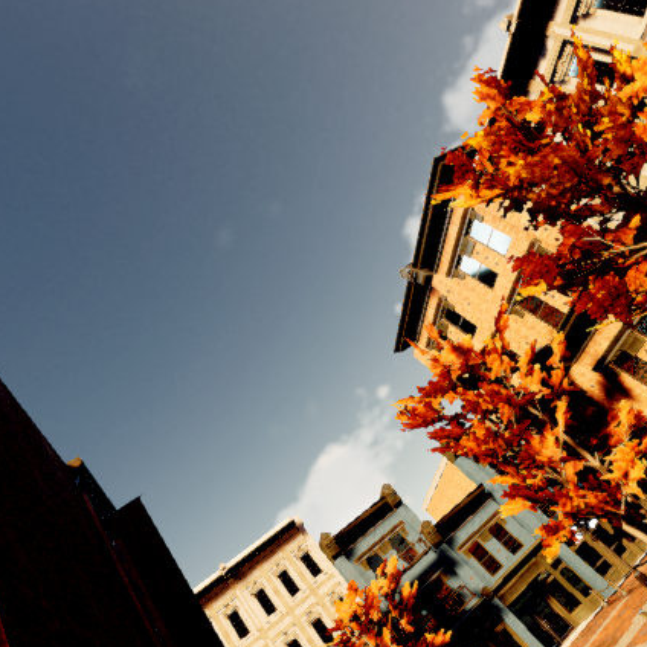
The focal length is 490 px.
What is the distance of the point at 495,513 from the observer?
2972cm

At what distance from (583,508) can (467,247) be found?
10860 mm

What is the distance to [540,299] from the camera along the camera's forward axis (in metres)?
20.3

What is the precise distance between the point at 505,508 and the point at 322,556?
1436 centimetres

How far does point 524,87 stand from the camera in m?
17.0

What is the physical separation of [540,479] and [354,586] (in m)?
11.3

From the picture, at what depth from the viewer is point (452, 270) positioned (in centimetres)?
2282

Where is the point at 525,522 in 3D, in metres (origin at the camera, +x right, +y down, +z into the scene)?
(11.53, 11.60, 29.41)

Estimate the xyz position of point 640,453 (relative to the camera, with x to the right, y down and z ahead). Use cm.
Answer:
(967, 407, 1612)

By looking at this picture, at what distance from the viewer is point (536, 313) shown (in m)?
20.8

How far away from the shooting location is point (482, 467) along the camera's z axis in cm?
3199

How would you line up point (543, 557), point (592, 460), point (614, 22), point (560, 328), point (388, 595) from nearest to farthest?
point (614, 22) < point (592, 460) < point (560, 328) < point (388, 595) < point (543, 557)

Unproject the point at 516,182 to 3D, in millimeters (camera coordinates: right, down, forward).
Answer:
(3835, -2844, 10435)

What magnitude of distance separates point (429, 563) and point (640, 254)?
22.7m

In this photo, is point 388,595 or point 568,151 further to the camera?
point 388,595

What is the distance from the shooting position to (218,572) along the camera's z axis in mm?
26633

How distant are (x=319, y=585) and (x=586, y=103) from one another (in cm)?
2573

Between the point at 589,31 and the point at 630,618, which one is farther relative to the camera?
the point at 630,618

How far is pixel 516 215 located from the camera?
18944 mm

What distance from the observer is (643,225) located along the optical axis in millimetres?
11280

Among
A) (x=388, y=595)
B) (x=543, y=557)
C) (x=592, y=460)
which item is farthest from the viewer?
(x=543, y=557)

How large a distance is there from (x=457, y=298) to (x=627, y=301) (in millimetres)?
13641

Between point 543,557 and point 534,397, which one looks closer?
point 534,397
